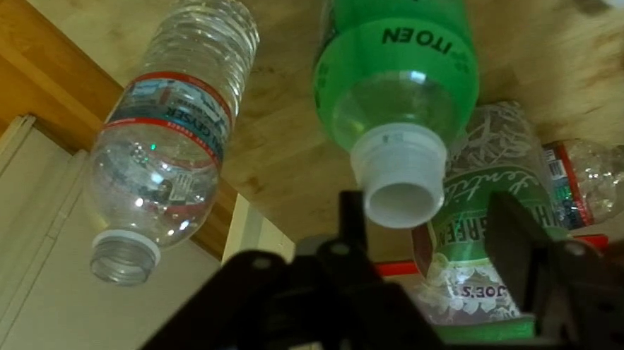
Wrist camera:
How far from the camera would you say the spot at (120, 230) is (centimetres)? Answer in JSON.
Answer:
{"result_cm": 22.4}
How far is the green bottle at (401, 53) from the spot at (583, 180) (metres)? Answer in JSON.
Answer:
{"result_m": 0.275}
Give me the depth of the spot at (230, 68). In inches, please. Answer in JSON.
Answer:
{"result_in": 11.8}
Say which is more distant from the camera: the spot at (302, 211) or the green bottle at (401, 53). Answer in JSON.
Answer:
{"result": "spot at (302, 211)"}
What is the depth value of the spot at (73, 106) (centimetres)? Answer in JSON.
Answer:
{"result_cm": 166.0}
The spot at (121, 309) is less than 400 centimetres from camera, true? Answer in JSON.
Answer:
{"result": true}
